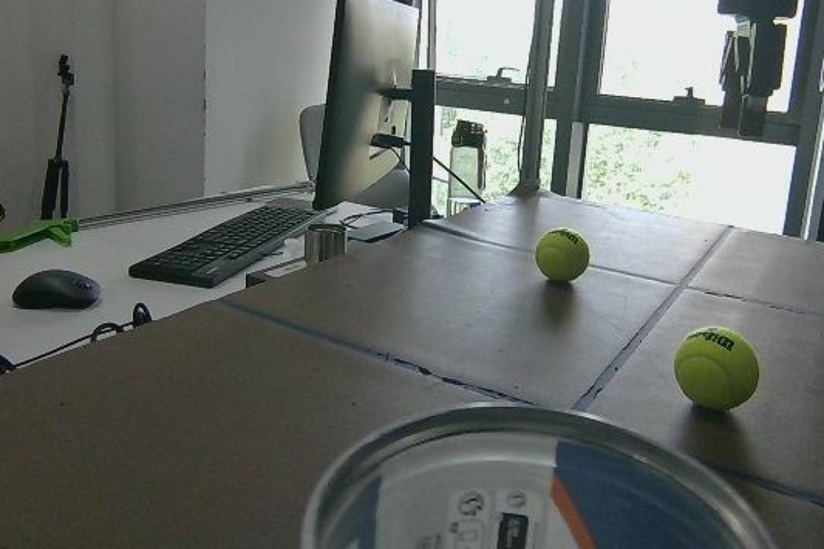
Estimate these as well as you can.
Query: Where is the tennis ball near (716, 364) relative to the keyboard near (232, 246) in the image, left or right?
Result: Right.
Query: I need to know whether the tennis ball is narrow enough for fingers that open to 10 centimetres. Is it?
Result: Yes.
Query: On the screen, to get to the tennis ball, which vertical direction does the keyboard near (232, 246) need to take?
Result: Down.
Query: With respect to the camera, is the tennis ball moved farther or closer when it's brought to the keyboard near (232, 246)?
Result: Farther.
